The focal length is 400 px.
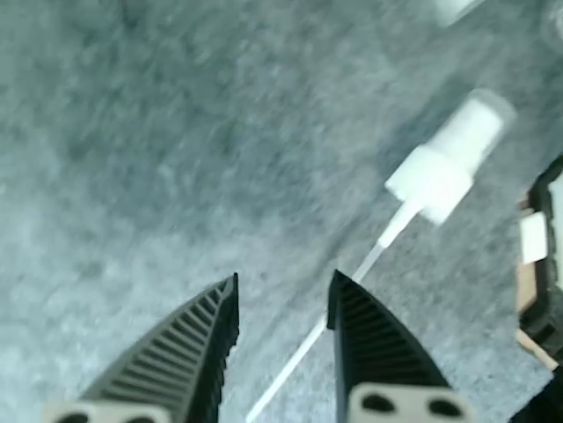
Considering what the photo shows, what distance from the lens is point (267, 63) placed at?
0.462 ft

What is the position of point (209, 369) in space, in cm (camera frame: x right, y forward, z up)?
(-1.6, 9.2, -3.5)

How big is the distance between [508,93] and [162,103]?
0.135 metres

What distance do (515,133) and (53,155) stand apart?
180 mm

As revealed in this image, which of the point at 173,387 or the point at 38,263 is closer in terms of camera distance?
the point at 173,387

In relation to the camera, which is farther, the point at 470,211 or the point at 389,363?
the point at 470,211

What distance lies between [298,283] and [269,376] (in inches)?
1.97

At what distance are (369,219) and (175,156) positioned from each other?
8.4cm

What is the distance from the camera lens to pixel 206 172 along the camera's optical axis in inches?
5.92

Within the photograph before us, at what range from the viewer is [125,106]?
0.451 feet

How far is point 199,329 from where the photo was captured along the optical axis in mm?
99

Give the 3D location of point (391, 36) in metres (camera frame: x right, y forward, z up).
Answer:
(0.041, 0.145, 0.065)

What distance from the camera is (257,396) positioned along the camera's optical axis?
19.1 cm

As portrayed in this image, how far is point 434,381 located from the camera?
79mm

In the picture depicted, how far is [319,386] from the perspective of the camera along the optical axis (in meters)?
0.195

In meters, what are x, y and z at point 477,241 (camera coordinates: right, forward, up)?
(0.091, 0.183, -0.011)

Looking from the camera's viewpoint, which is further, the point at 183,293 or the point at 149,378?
the point at 183,293

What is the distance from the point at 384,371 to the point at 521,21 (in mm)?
144

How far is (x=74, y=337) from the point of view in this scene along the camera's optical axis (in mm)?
163

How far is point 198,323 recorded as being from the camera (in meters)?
0.100

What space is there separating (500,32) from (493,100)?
25 millimetres
